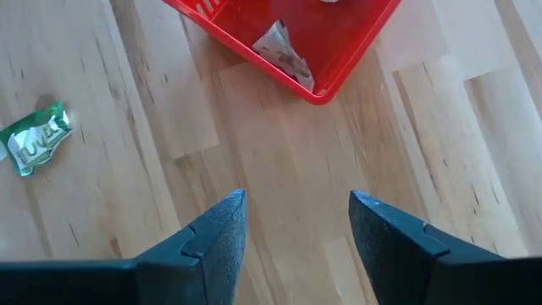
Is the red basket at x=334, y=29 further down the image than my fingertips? No.
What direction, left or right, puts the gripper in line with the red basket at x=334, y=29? Right.
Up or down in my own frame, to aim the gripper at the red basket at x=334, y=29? Up.
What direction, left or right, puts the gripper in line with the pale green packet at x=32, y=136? Left.
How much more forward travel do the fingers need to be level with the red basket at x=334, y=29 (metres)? 0.118 m.
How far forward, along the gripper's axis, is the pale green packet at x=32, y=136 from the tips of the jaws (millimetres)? 82 mm.
